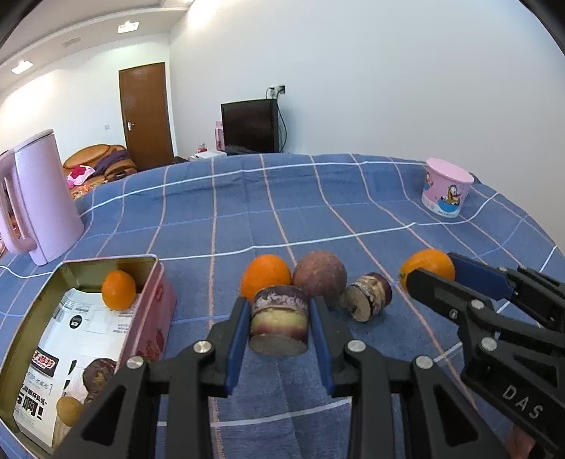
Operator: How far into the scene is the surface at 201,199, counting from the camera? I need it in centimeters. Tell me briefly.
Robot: Maybe 35 cm.
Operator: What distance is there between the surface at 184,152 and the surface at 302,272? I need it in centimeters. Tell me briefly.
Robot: ~406 cm
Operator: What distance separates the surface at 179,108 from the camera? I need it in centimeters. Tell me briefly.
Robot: 312 cm, roughly.
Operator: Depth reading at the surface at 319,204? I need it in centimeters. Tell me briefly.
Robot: About 36 cm from the camera.
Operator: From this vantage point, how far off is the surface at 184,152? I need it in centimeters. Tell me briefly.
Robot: The camera is 357 cm from the surface at 184,152.
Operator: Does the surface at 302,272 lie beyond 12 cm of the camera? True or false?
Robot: true
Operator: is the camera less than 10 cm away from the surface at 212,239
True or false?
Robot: false
